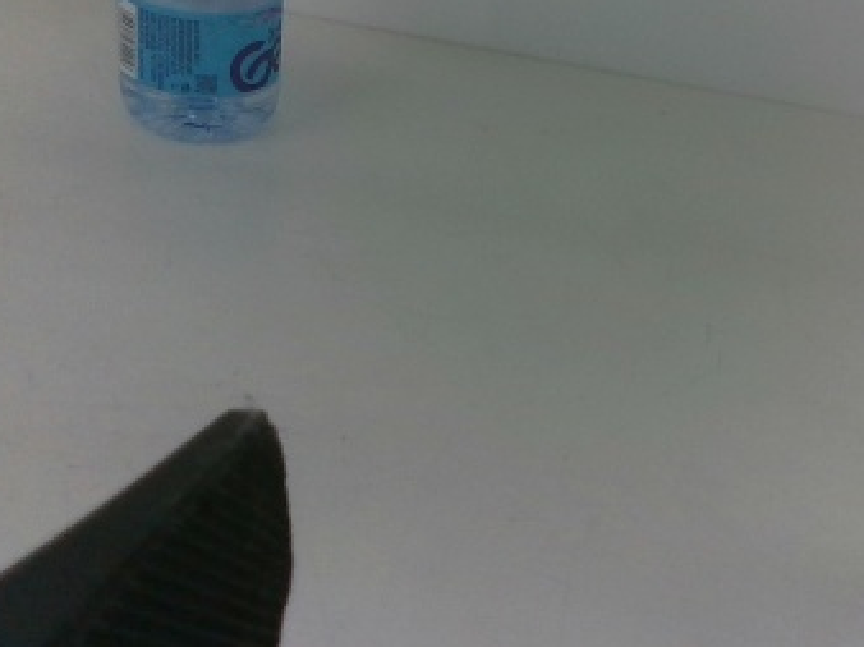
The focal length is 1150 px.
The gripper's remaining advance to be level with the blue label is 370 mm.
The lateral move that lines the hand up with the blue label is 170 mm to the left.
